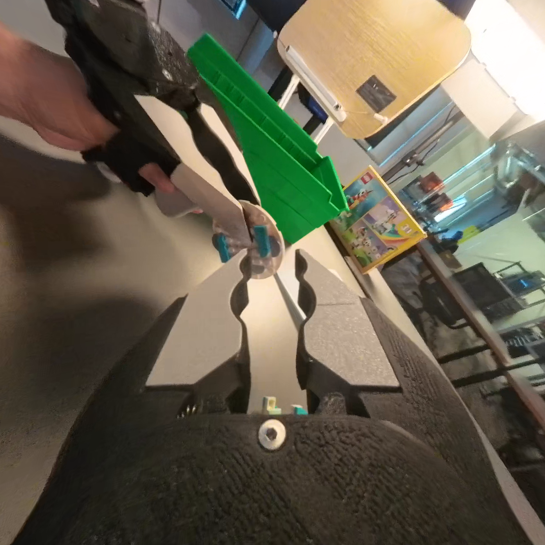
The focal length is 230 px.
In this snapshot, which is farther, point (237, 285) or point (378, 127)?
point (378, 127)

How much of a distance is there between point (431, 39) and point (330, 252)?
40.5 cm

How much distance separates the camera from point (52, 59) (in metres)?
0.139

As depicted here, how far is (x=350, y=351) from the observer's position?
2.86 inches

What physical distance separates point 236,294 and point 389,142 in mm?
5167

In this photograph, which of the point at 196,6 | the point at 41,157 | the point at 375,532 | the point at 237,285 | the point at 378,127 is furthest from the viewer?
the point at 196,6

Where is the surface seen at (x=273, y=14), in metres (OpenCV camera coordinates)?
(0.005, -1.211, 1.095)

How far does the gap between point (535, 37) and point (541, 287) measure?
6.250 m

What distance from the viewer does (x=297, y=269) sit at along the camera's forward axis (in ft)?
0.423

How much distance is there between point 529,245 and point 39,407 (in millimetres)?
6837

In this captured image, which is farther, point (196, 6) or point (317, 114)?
point (196, 6)

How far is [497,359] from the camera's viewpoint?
5.570ft

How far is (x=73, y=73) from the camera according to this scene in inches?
5.45

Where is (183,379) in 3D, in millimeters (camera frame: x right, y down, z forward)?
(-25, 30, 65)

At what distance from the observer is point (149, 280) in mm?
188

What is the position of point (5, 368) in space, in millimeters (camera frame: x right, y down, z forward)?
(-129, 47, 114)

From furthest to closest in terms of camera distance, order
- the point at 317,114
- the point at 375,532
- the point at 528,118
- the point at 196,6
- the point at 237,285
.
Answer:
the point at 196,6 → the point at 317,114 → the point at 528,118 → the point at 237,285 → the point at 375,532

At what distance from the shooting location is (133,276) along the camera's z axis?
0.180 meters

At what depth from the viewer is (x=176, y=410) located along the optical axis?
0.059 meters

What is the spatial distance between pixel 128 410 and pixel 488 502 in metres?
0.079

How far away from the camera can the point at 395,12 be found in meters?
0.430

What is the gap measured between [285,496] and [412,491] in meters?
0.023

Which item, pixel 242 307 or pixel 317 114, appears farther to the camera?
pixel 317 114
